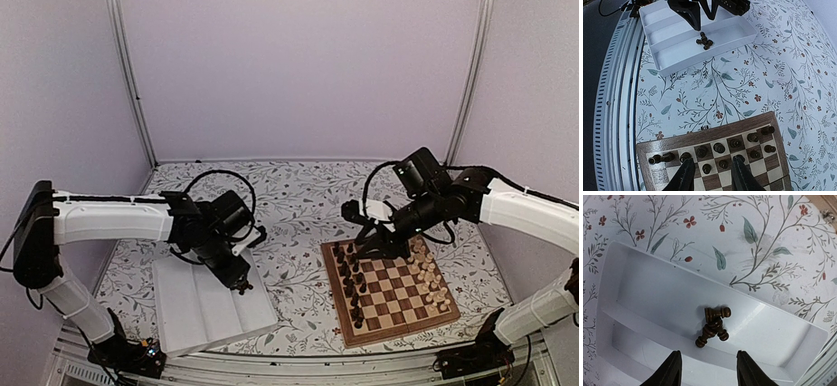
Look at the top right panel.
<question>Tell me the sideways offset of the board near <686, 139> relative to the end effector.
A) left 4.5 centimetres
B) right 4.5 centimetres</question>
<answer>A)</answer>
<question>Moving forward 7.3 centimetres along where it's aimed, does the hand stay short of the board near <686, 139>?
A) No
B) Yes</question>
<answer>B)</answer>
